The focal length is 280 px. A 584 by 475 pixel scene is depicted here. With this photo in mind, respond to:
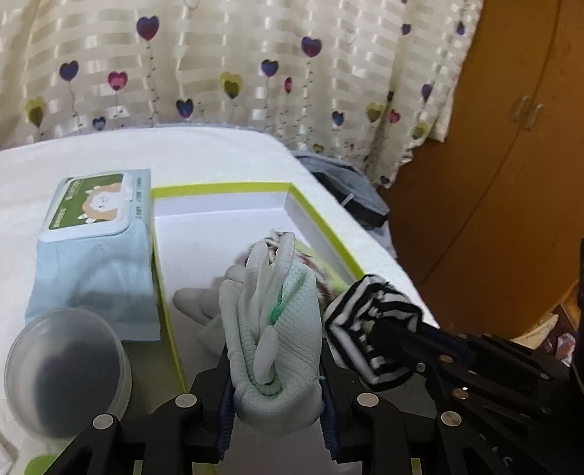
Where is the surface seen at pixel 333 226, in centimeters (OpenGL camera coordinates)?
(4.9, 1.3, -32.4)

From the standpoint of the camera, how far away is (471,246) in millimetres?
776

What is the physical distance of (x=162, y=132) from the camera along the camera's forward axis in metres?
0.416

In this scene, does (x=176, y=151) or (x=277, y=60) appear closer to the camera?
(x=176, y=151)

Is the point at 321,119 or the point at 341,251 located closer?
the point at 341,251

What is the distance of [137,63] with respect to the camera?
1.561 feet

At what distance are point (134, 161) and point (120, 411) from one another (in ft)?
1.094

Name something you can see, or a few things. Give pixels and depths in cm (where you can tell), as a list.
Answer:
- pale green-white knit glove (270, 324): 9.4 cm
- clear round container (66, 374)

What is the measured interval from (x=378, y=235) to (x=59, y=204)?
66.4 cm

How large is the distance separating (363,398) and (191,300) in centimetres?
14.8

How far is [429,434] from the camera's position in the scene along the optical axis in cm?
5.9

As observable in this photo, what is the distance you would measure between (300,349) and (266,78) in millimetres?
677

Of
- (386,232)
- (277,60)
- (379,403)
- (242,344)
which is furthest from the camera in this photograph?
(386,232)

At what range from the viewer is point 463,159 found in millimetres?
772

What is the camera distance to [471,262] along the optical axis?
77.7cm

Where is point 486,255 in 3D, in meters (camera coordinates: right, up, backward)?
(0.611, -0.033, -0.727)

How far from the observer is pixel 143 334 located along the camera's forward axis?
0.135 meters

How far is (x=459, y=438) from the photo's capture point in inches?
2.00
